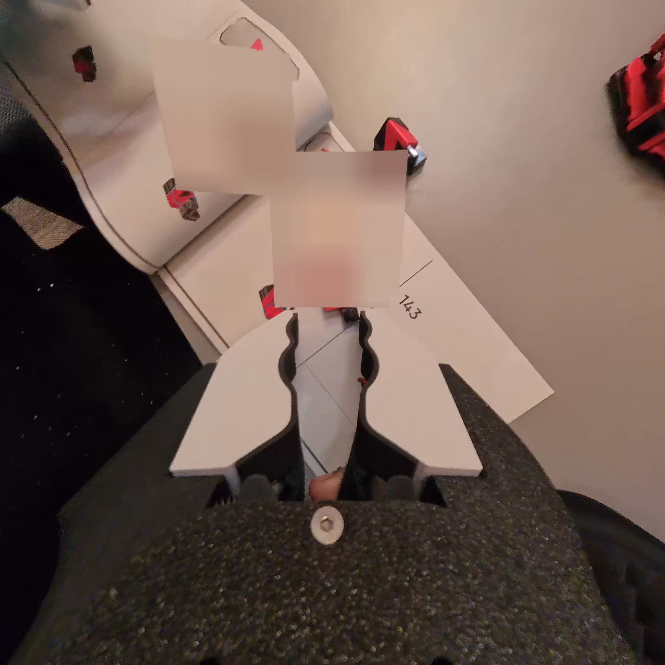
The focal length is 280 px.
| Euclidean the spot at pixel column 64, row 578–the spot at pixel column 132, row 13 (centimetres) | 25.3 |
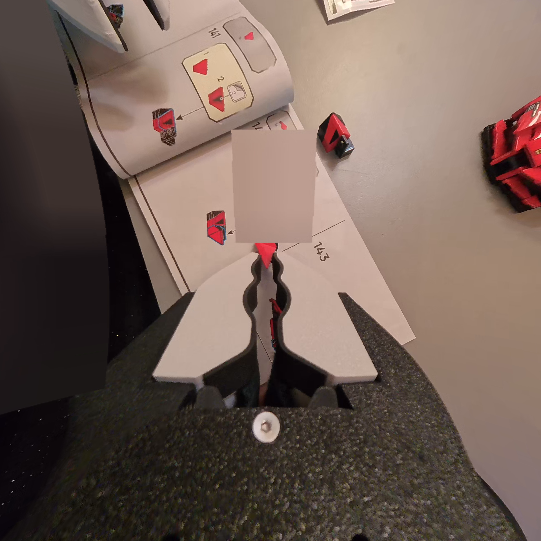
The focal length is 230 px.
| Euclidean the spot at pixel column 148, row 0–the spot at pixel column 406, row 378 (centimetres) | 18.7 |
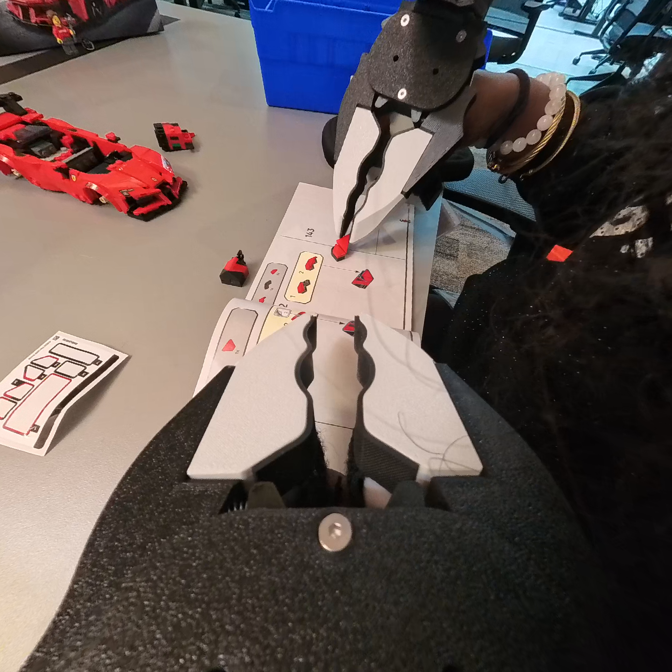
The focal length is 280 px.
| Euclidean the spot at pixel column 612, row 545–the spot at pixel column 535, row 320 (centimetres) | 14.0 |
